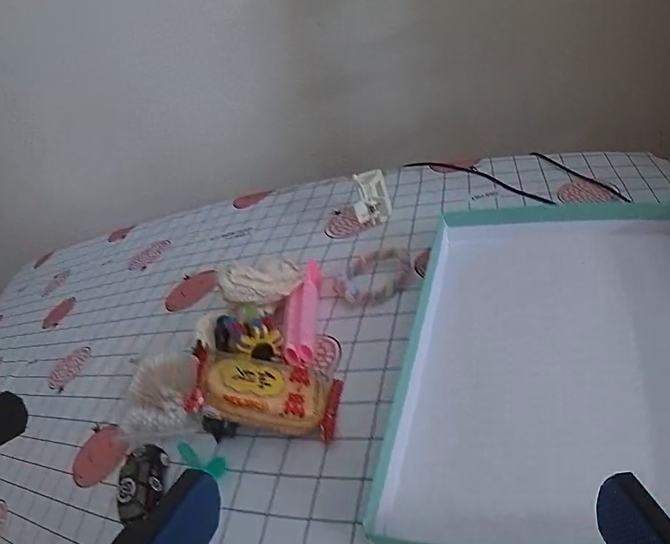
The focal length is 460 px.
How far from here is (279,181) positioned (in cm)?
74.7

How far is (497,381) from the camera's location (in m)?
0.276

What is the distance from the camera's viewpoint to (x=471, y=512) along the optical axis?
0.697 ft

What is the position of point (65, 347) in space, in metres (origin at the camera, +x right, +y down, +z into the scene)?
(-0.360, 0.084, 0.522)

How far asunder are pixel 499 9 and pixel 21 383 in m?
0.787

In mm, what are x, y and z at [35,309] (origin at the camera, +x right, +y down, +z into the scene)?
(-526, 43, 670)

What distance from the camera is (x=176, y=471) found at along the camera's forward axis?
30.4 cm

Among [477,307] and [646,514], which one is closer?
[646,514]

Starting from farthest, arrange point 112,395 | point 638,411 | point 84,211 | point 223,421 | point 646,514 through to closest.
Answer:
1. point 84,211
2. point 112,395
3. point 223,421
4. point 638,411
5. point 646,514

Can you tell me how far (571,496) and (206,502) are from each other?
200 mm

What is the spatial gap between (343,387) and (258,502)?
10.3 cm

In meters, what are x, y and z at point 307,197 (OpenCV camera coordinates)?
(-0.037, -0.098, 0.599)

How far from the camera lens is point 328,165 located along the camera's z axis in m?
0.707

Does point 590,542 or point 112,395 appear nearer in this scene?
point 590,542

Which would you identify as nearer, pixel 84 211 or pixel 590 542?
pixel 590 542

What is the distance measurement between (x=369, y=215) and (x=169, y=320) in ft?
0.794

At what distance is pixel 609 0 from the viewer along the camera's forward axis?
42.8 cm

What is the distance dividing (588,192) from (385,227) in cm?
22.3

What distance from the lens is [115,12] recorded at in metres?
0.613

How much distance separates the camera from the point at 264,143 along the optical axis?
0.710 m

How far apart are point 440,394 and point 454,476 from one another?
6.1 centimetres

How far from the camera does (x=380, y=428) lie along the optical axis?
0.281 metres

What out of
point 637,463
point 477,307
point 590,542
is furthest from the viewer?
point 477,307
